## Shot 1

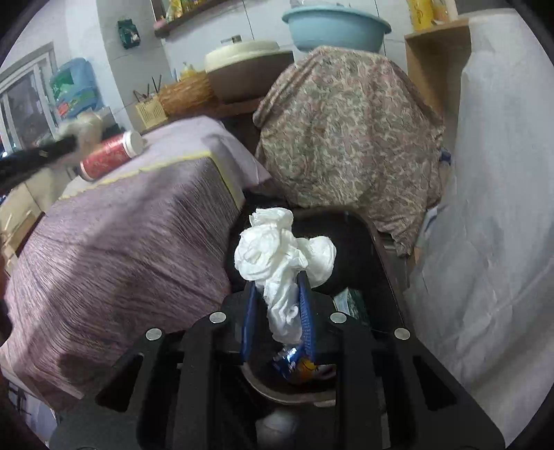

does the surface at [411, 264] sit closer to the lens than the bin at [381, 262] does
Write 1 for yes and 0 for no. 0
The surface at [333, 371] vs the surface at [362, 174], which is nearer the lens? The surface at [333, 371].
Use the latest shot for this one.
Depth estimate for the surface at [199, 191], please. 22.2 cm.
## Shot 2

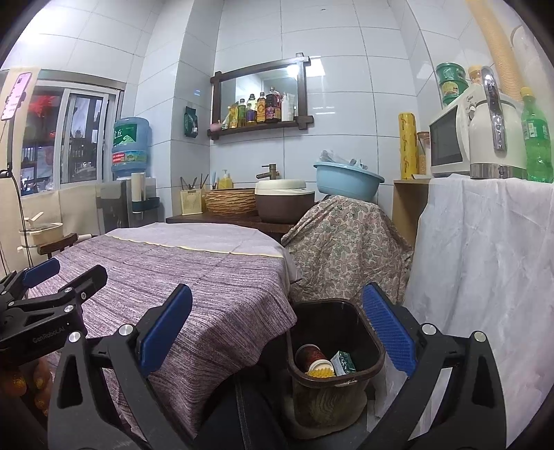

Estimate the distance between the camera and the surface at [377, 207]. 79.1 cm.
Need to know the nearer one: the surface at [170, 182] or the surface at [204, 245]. The surface at [204, 245].
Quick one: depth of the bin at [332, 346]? 59.1 cm.
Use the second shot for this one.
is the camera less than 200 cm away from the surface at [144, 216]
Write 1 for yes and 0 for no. 1
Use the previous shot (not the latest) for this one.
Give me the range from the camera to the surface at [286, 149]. 60.4 cm.
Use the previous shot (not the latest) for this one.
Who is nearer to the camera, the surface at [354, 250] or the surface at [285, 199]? The surface at [354, 250].
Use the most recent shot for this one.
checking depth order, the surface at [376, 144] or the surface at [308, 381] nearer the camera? The surface at [308, 381].
